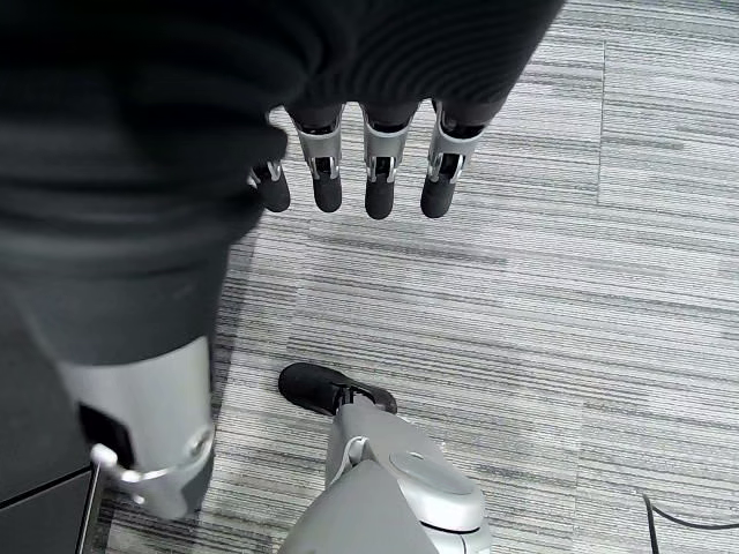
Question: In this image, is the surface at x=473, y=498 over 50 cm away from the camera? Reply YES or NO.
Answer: NO

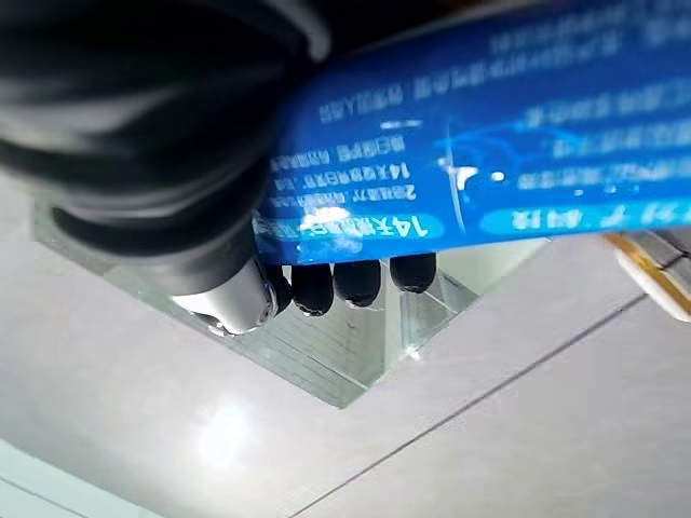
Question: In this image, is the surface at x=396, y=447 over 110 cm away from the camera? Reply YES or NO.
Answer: NO

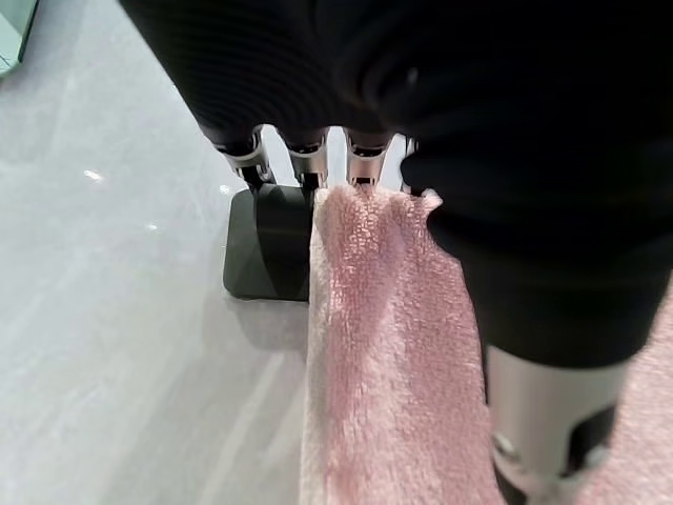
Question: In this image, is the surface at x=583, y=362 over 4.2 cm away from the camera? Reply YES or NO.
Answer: YES

